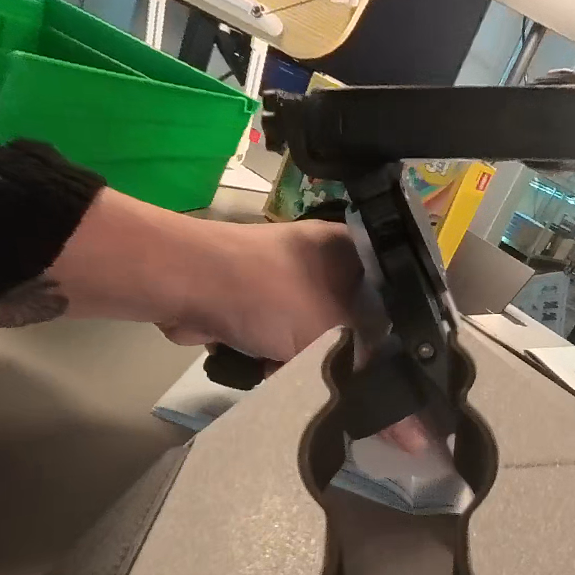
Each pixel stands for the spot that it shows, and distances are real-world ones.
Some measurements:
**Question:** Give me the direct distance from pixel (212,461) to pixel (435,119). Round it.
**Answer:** Approximately 16 cm.

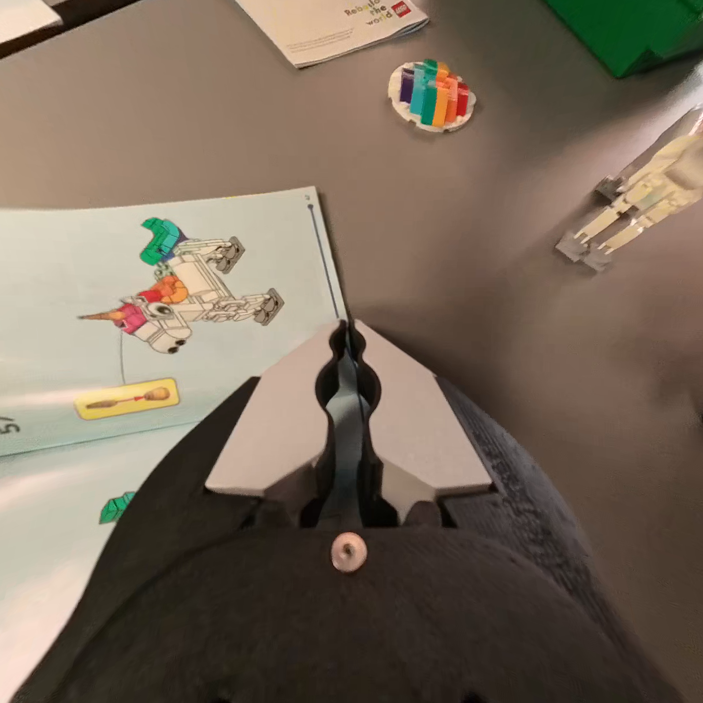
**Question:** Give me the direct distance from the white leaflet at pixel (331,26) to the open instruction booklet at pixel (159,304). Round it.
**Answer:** Approximately 24 cm.

